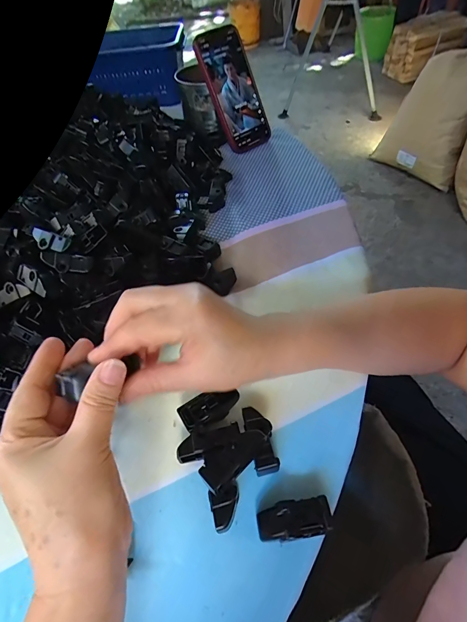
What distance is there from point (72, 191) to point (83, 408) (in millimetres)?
290

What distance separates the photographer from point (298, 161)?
0.531 meters

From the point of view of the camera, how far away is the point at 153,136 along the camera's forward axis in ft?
1.619

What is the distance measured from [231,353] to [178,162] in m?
0.370

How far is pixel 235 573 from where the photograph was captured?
0.734 ft

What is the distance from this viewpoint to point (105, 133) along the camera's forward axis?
44.7 centimetres

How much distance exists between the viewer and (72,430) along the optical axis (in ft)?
0.600

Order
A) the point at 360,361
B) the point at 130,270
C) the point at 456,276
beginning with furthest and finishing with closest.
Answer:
the point at 456,276 → the point at 130,270 → the point at 360,361

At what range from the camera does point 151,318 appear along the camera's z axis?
21.1 cm

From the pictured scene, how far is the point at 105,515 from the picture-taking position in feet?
0.554

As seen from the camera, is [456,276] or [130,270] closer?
[130,270]

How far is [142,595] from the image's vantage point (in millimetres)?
219

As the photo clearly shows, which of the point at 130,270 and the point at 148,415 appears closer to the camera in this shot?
the point at 148,415

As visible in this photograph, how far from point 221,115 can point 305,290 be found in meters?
0.344

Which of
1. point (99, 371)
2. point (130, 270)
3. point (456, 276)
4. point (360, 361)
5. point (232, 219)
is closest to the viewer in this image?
point (99, 371)

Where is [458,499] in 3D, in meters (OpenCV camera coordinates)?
(0.285, 0.238, 0.437)

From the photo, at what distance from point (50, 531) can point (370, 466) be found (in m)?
0.435

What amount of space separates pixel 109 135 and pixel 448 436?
627 millimetres

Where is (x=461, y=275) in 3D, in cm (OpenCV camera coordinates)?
(96.6, -15.2, 146.5)

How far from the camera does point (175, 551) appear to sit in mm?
234

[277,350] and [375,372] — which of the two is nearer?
[277,350]

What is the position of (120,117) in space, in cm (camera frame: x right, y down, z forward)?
(-16.9, -29.1, 51.9)

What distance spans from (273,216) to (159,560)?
1.210 ft
